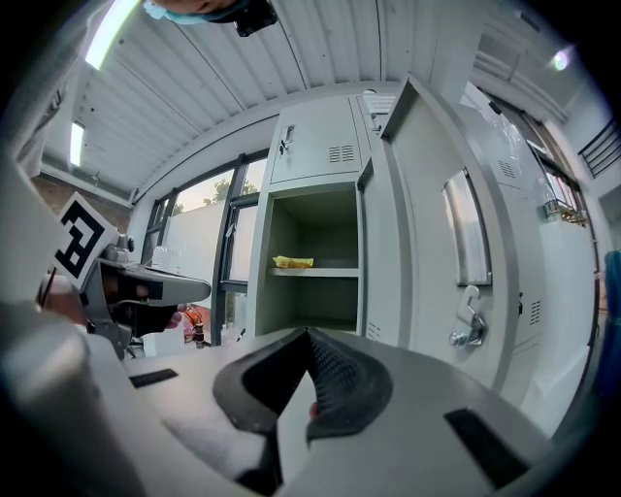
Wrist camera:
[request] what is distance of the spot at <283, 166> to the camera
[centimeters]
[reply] about 40.2 centimeters
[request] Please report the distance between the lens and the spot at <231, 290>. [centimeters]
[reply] about 119.2 centimeters
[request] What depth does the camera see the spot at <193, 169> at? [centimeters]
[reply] about 170.2 centimeters
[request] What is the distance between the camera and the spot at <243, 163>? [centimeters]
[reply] about 150.8 centimeters
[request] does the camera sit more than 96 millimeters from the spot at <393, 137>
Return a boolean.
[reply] true
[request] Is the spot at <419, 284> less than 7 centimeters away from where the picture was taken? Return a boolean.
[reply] false
